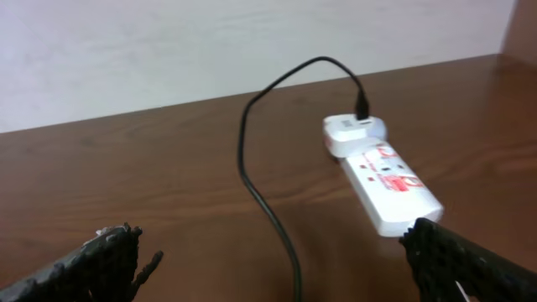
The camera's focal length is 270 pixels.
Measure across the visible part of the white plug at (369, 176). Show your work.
Actual size ≈ 6.7 cm
Opposite edges: (353, 186), (400, 158)
Size in pixels = √((400 - 353)² + (186 - 158)²) = 55 px
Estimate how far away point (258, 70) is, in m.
0.584
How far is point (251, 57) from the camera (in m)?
0.567
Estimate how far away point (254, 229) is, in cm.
29.7
